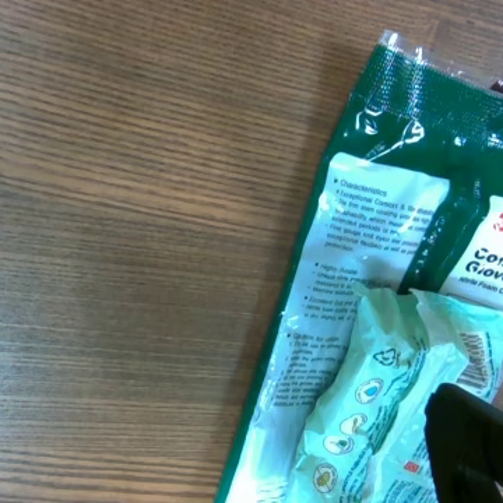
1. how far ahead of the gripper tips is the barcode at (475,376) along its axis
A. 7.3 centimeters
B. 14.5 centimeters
A. 7.3 centimeters
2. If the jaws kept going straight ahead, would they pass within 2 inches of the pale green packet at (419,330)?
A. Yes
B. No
B. No
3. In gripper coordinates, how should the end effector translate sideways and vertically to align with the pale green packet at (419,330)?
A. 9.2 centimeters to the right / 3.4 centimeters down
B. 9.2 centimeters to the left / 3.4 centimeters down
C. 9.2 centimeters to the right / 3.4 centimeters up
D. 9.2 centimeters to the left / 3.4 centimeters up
A. 9.2 centimeters to the right / 3.4 centimeters down
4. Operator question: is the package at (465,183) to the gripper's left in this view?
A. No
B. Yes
A. No
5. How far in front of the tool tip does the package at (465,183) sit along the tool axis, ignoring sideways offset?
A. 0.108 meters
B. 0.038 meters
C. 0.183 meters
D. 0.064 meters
A. 0.108 meters
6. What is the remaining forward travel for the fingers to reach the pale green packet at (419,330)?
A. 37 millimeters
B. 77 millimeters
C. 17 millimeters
B. 77 millimeters
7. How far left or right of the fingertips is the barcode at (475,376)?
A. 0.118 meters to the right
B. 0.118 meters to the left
A. 0.118 meters to the right
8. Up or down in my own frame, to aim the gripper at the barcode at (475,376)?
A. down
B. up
A. down
